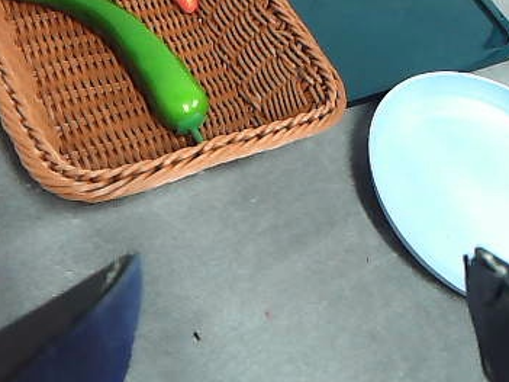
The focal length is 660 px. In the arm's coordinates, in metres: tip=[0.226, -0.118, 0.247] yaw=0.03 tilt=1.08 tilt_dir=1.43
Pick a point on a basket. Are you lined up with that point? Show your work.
Basket: at (50, 160)
Going straight down, the gripper lands: below the image
Gap right in the image ≈ -0.080 m
Gap up in the image ≈ 0.132 m
Image right, in the arm's axes = (cos(yaw), sin(yaw)) = (cos(0.03), sin(0.03)) = (1.000, 0.030)
Image up, in the arm's axes = (-sin(yaw), cos(yaw)) = (-0.030, 1.000)
Move = gap right * image right + gap up * image up = -0.080 * (1.000, 0.030) + 0.132 * (-0.030, 1.000) = (-0.084, 0.130) m
Goal = tip + move = (0.226, -0.118) + (-0.084, 0.130) = (0.142, 0.012) m
Distance to move = sqrt((-0.084)^2 + 0.130^2) = 0.155 m
Lined up (within 0.02 m)? 0.155 >= 0.02, so no
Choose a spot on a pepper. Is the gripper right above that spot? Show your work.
Pepper: at (122, 44)
Going straight down, the gripper lands: below the image
Gap right in the image ≈ -0.064 m
Gap up in the image ≈ 0.245 m
Image right, in the arm's axes = (cos(yaw), sin(yaw)) = (cos(0.03), sin(0.03)) = (1.000, 0.030)
Image up, in the arm's axes = (-sin(yaw), cos(yaw)) = (-0.030, 1.000)
Move = gap right * image right + gap up * image up = -0.064 * (1.000, 0.030) + 0.245 * (-0.030, 1.000) = (-0.071, 0.243) m
Goal = tip + move = (0.226, -0.118) + (-0.071, 0.243) = (0.155, 0.125) m
Distance to move = sqrt((-0.071)^2 + 0.243^2) = 0.253 m
Lined up (within 0.02 m)? 0.253 >= 0.02, so no
